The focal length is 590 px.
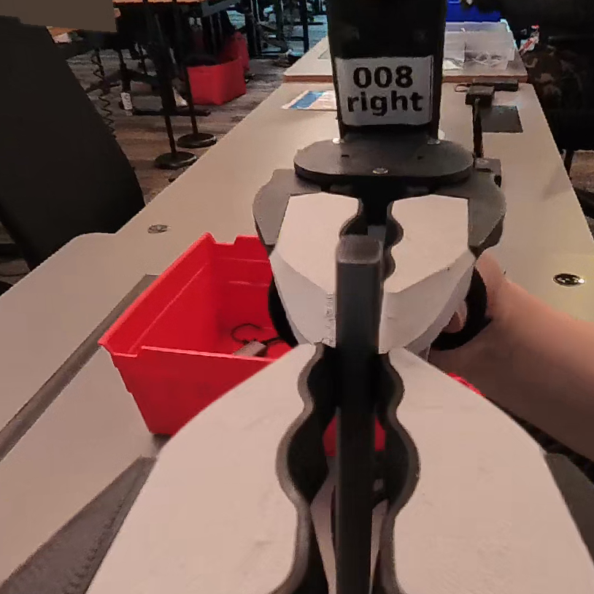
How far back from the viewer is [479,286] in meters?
0.22

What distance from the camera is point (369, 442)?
0.13 m

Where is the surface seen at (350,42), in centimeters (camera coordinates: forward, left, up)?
(24.5, -2.3, 9.4)

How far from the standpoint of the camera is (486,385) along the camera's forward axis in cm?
34.4

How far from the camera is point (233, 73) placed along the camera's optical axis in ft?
15.86

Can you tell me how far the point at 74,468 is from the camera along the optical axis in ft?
1.62

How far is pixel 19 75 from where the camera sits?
3.741 ft

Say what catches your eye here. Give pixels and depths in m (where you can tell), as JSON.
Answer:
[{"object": "hub", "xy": [355, 421], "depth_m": 0.130}, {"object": "red bin", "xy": [189, 346]}]

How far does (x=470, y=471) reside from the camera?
8.5 centimetres

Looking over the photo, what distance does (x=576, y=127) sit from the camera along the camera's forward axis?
2.04 m
